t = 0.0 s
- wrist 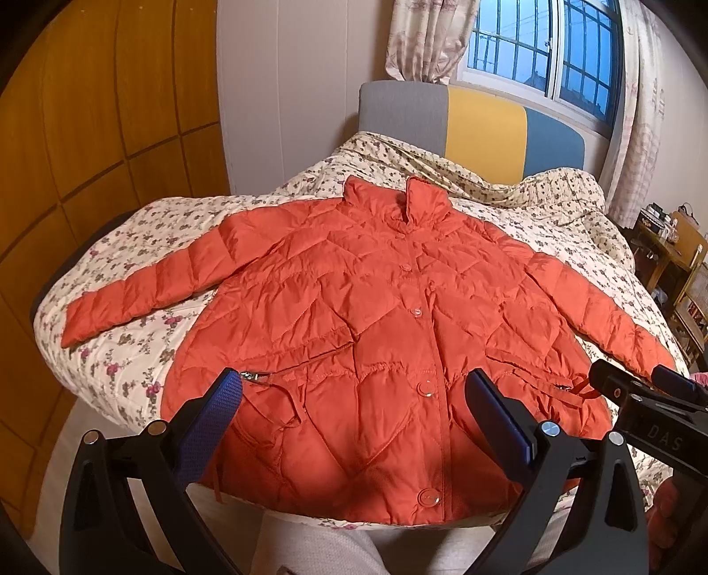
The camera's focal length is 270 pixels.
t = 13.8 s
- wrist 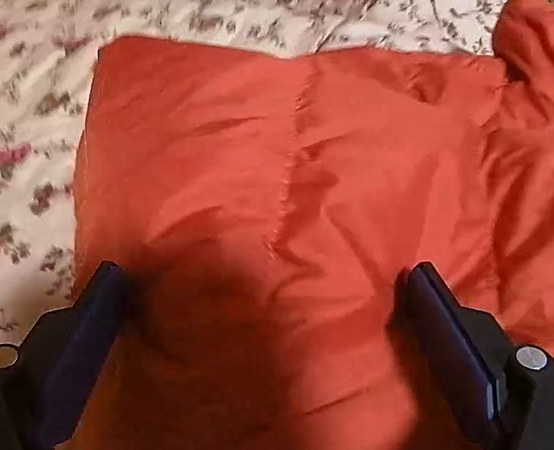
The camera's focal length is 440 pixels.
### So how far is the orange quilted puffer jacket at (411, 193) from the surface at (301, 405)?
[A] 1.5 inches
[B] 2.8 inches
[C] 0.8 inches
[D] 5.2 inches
[B] 2.8 inches

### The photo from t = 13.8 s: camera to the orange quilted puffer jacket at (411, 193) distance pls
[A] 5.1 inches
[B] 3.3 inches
[A] 5.1 inches

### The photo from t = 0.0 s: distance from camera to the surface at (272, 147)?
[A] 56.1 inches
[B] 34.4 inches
[A] 56.1 inches

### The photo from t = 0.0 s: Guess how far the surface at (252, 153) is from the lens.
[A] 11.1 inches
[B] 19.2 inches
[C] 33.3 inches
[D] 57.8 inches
[D] 57.8 inches

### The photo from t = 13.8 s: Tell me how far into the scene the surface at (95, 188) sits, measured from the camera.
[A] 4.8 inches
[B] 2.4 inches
[A] 4.8 inches

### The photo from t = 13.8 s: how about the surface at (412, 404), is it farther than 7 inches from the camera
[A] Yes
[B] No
[B] No

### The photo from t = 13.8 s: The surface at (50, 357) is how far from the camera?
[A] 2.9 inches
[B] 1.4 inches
[A] 2.9 inches

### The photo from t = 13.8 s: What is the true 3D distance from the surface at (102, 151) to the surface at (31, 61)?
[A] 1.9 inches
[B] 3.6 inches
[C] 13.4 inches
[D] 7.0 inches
[D] 7.0 inches

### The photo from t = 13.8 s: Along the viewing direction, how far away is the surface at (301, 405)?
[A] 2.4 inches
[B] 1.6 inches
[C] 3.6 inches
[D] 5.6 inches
[C] 3.6 inches

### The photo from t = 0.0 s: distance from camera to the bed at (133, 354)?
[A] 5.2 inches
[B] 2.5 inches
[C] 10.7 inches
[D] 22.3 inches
[C] 10.7 inches

